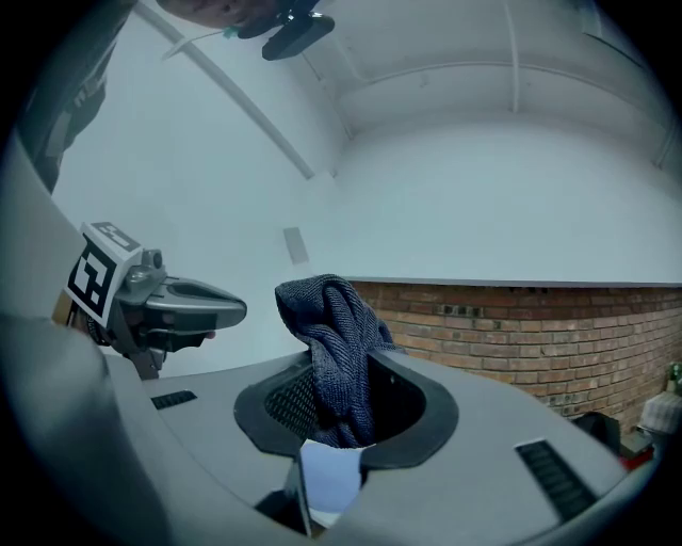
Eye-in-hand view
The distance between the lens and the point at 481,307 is 626 mm.
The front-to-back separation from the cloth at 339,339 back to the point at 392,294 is 789 mm.
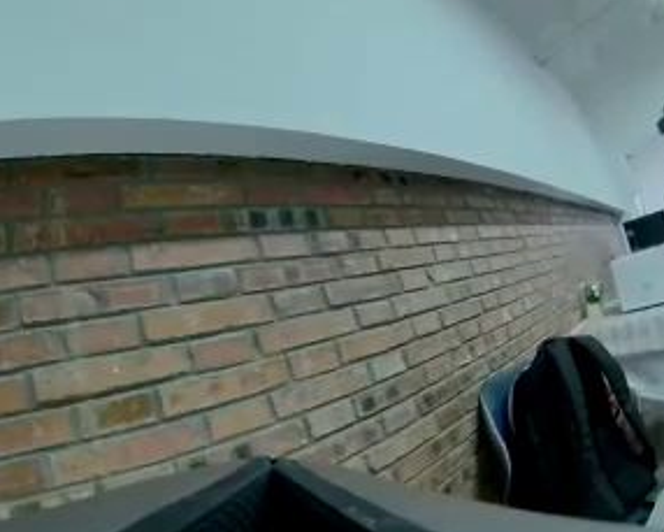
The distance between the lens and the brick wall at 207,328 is 559 mm.
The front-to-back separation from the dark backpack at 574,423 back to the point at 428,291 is 239 mm.
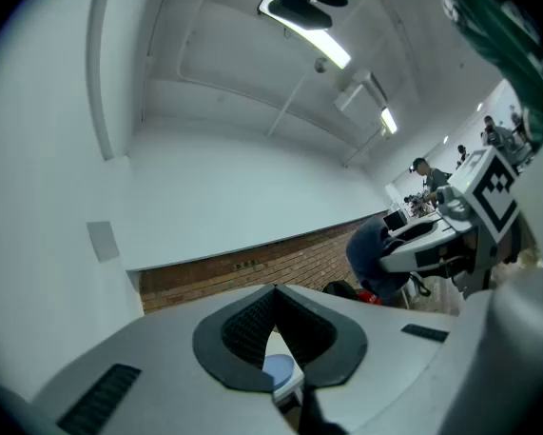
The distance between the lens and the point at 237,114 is 1732 mm.
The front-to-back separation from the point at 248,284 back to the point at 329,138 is 1584 mm.
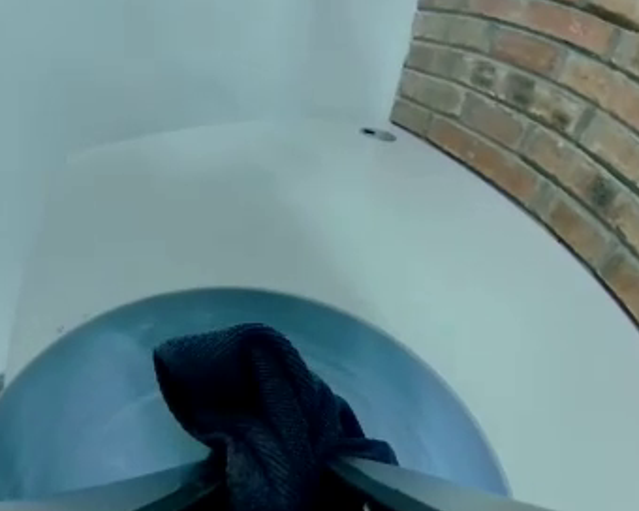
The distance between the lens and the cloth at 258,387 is 89 mm.
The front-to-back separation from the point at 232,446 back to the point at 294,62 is 391 mm.
